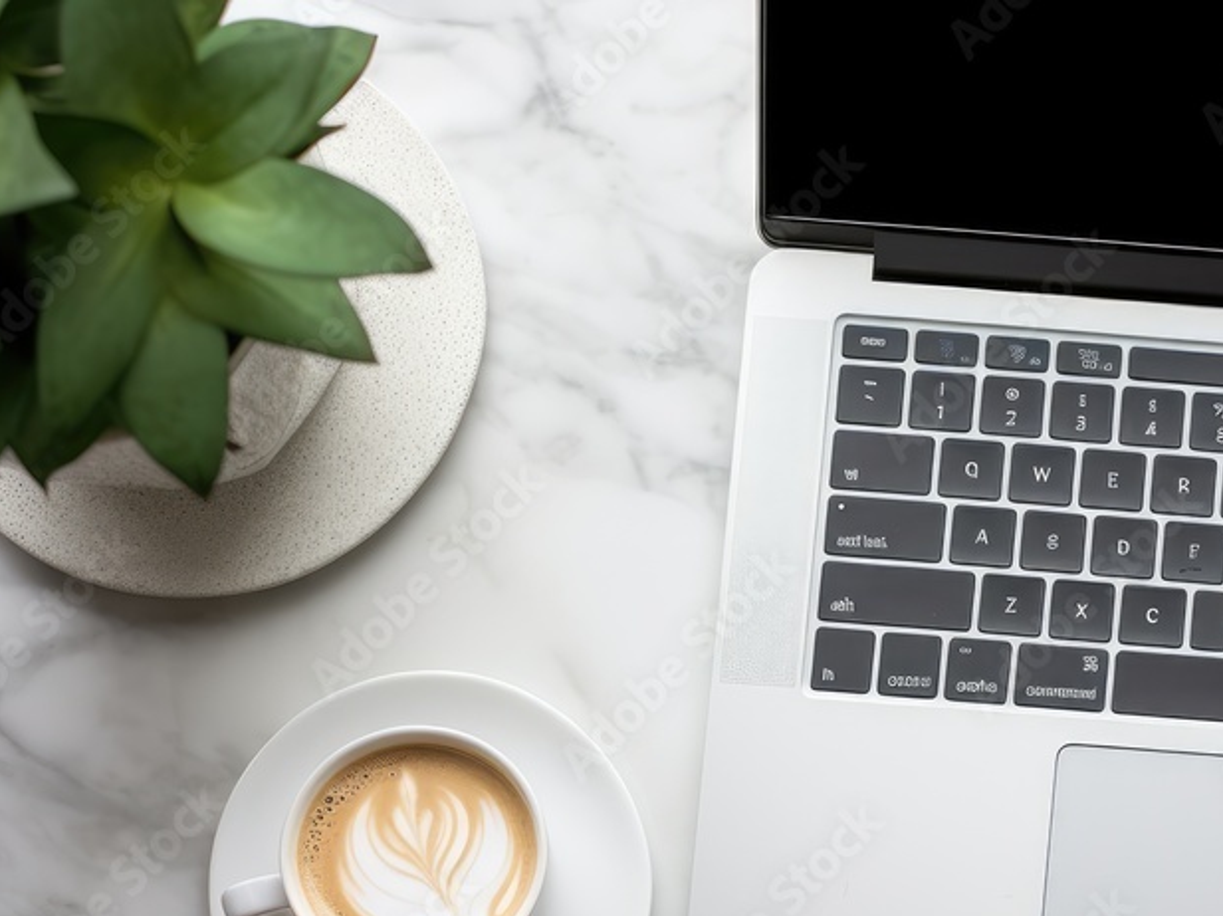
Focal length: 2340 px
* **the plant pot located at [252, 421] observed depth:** 63 cm.
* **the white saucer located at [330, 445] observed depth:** 68 cm.
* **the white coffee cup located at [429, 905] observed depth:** 67 cm.
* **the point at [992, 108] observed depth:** 65 cm.
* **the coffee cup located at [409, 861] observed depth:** 67 cm.
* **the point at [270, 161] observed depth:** 54 cm.
